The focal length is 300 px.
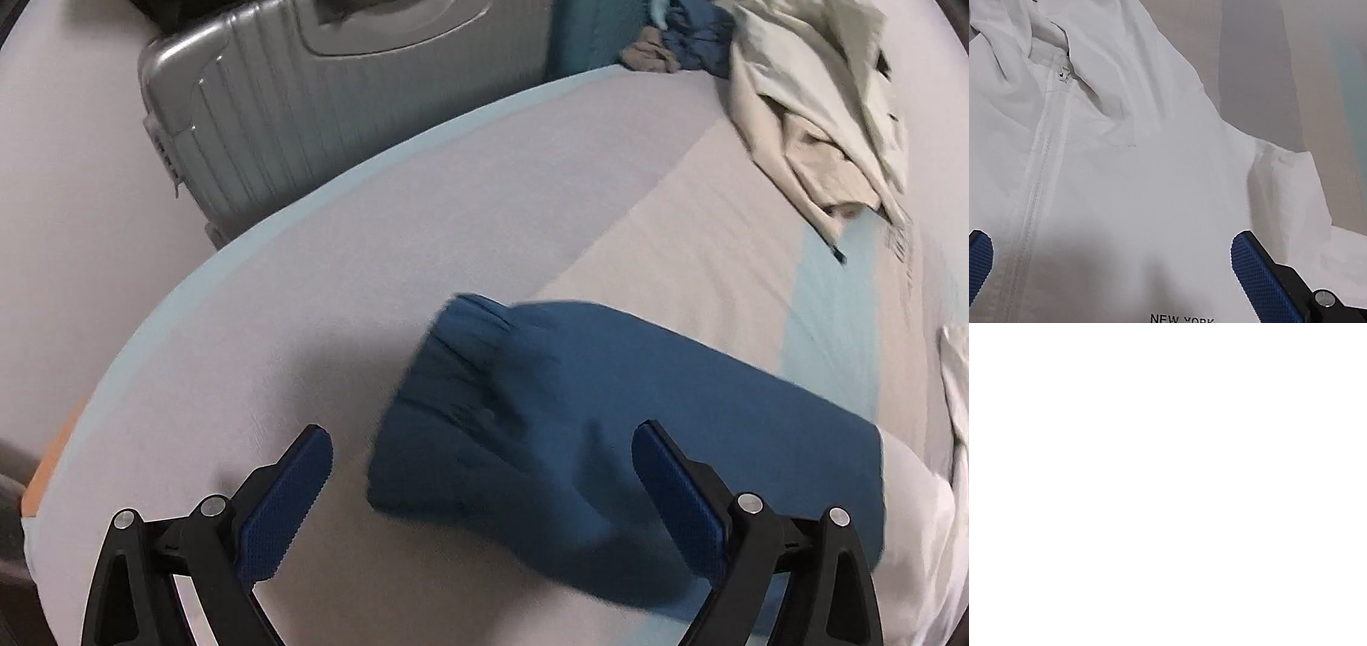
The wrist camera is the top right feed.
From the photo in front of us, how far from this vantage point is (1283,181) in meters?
0.256

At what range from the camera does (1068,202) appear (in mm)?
211

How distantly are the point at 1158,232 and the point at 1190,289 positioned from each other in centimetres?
5.2

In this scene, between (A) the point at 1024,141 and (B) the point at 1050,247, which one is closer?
(B) the point at 1050,247

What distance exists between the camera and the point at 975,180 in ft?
0.618

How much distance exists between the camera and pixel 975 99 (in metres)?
0.206

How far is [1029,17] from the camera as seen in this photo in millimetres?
271

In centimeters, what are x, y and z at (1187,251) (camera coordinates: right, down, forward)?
(1.7, 7.1, 22.7)

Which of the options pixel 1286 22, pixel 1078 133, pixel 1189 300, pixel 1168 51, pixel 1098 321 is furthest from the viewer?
pixel 1286 22

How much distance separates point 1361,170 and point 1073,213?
0.467m

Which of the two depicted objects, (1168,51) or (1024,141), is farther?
(1168,51)

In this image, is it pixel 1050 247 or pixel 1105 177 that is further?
pixel 1105 177

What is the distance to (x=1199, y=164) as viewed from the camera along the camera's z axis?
0.275 meters

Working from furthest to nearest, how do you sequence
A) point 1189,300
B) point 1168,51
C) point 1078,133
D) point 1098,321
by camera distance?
point 1168,51 > point 1078,133 > point 1189,300 > point 1098,321

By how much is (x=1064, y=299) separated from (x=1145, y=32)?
301 mm

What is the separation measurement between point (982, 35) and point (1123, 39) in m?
0.164

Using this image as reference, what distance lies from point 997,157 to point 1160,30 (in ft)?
0.950

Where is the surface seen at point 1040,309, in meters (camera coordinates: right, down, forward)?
(-0.079, 0.098, 0.163)

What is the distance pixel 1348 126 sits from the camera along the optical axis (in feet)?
1.575

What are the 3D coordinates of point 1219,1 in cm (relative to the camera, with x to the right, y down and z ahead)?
(10.8, -29.6, 49.5)

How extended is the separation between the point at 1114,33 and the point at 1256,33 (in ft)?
0.929

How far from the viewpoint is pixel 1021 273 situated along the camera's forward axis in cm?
17.1

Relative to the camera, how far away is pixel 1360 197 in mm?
400
